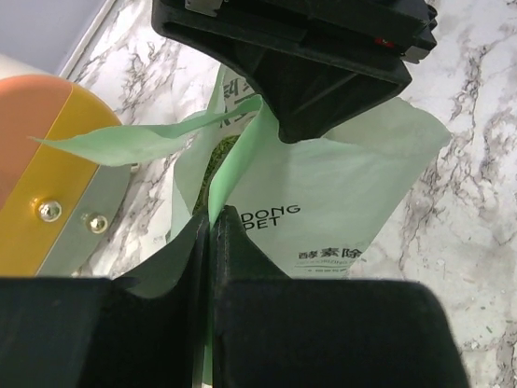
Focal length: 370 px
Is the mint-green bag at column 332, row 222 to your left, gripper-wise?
nope
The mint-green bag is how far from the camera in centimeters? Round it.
20
